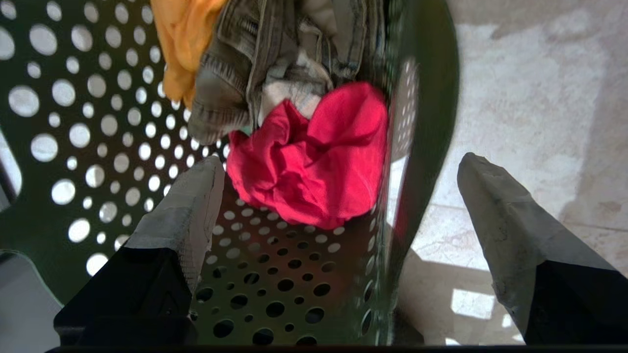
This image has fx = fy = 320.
1. From this vantage point, how far off is the surface at (330, 174)? Measure in millimetres.
About 340 millimetres
2. Guess how far the surface at (264, 282) is from the lens. Measure in millimetres.
About 328 millimetres
3. nearer the camera? the surface at (234, 30) or the surface at (597, 200)
The surface at (234, 30)
4. the depth at the surface at (340, 96)? Measure in millimetres.
About 337 millimetres
